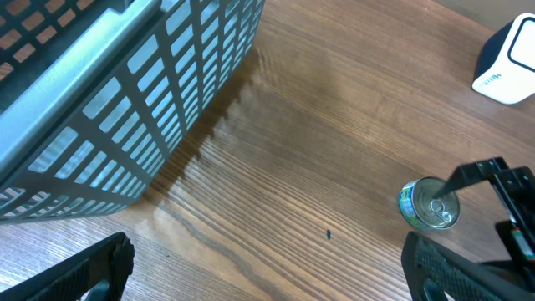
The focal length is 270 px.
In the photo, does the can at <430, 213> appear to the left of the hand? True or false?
false
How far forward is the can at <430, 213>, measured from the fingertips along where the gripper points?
0.219 m
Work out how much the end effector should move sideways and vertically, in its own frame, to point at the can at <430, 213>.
right 0.219 m / down 0.163 m
